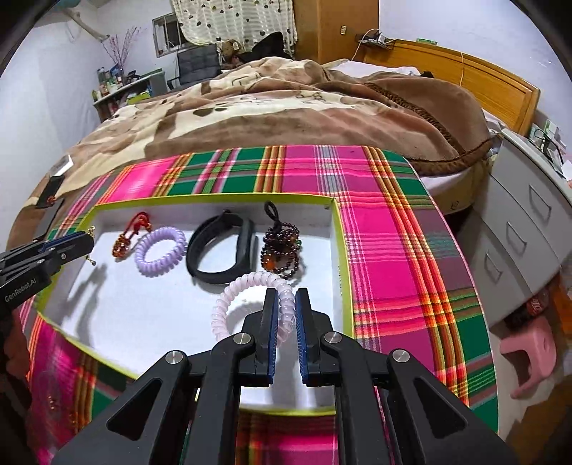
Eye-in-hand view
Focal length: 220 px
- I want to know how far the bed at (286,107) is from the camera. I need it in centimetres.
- About 59.0 centimetres from the camera.
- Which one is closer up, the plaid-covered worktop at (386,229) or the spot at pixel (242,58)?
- The plaid-covered worktop at (386,229), I think.
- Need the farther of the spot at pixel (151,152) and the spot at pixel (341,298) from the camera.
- The spot at pixel (151,152) is more distant.
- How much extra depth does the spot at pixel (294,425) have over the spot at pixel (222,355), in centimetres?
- Just about 2.7 centimetres.
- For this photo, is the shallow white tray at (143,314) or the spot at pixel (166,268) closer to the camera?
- The shallow white tray at (143,314) is closer to the camera.
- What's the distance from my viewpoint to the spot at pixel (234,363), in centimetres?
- 6.5 centimetres or so.
